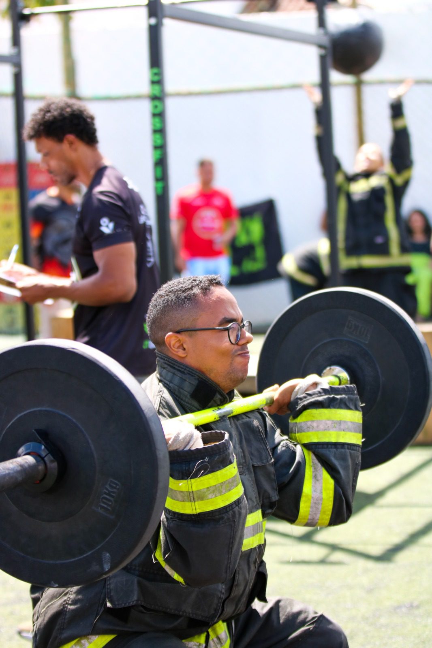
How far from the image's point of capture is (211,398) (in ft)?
6.62

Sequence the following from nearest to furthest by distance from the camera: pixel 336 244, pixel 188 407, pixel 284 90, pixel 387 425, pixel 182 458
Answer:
1. pixel 182 458
2. pixel 188 407
3. pixel 387 425
4. pixel 336 244
5. pixel 284 90

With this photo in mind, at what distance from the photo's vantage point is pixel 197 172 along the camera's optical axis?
9.52 meters

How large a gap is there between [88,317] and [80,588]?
160 centimetres

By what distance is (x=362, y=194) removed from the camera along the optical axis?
229 inches

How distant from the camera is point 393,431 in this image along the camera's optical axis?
237cm

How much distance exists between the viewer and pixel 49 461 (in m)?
1.65

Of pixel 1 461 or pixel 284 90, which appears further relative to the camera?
pixel 284 90

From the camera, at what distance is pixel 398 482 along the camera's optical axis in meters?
4.87

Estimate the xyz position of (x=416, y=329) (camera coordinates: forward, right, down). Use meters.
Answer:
(2.37, 0.57, 0.02)

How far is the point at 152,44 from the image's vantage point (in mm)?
3359

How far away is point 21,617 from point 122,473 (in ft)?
6.43

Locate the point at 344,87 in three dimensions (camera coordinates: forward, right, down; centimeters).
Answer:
(890, 138, -254)

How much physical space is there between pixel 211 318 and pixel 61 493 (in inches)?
22.6

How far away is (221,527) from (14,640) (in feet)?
5.63

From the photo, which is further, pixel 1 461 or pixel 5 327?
pixel 5 327

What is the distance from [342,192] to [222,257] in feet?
9.55

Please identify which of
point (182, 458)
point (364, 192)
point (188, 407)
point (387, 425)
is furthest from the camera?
point (364, 192)

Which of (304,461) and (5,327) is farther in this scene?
(5,327)

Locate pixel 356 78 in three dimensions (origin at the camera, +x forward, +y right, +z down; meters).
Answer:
(8.49, 1.43, -2.52)

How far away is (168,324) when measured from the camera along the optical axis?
2041mm

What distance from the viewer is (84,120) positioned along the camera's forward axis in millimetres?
3404

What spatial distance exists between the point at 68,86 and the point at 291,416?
24.3 ft
